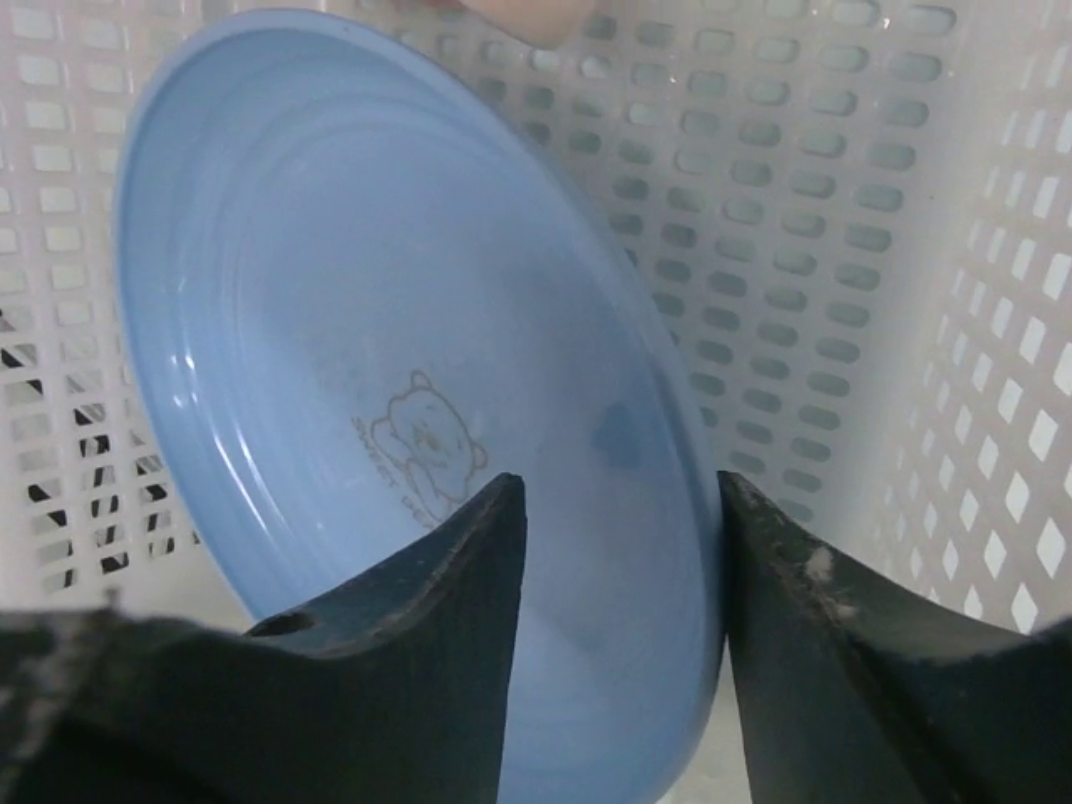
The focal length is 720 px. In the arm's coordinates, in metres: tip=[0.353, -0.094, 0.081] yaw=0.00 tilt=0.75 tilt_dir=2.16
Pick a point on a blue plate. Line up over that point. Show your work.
Blue plate: pixel (396, 334)
Spot straight below the gripper: (620, 487)
Error right in the image ~ -0.064 m
Error up in the image ~ 0.026 m
Image right, in the arm's axes = (cos(yaw), sin(yaw)) = (cos(0.00), sin(0.00)) = (1.000, 0.000)
Image up, in the arm's axes = (-sin(yaw), cos(yaw)) = (0.000, 1.000)
Move = error right * image right + error up * image up = -0.064 * (1.000, 0.000) + 0.026 * (0.000, 1.000) = (-0.064, 0.026) m
Target = tip + move = (0.353, -0.094) + (-0.064, 0.026) = (0.289, -0.068) m
Length of the move = sqrt((-0.064)**2 + 0.026**2) = 0.069 m
Already lined up (within 0.02 m)? 0.069 >= 0.02, so no
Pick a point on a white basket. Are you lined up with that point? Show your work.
White basket: pixel (968, 205)
Spot straight below the gripper: (620, 487)
Error right in the image ~ 0.056 m
Error up in the image ~ 0.056 m
Image right, in the arm's axes = (cos(yaw), sin(yaw)) = (cos(0.00), sin(0.00)) = (1.000, 0.000)
Image up, in the arm's axes = (-sin(yaw), cos(yaw)) = (0.000, 1.000)
Move = error right * image right + error up * image up = 0.056 * (1.000, 0.000) + 0.056 * (0.000, 1.000) = (0.056, 0.056) m
Target = tip + move = (0.353, -0.094) + (0.056, 0.056) = (0.409, -0.038) m
Length of the move = sqrt(0.056**2 + 0.056**2) = 0.079 m
Lined up (within 0.02 m)? 0.079 >= 0.02, so no
